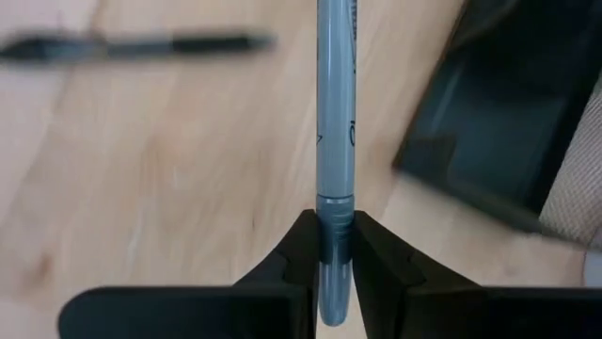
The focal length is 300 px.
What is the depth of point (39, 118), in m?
0.15
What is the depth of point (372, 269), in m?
0.08
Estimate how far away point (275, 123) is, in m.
0.17
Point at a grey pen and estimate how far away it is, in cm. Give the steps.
Position in the image: (336, 123)
Endpoints: (317, 163), (354, 163)
Span in pixels = 354 - 317 = 37 px
Actual span ≈ 1.1 cm
Depth = focal length × actual span / span in pixels = 300 × 1.1 / 37 = 8.9 cm
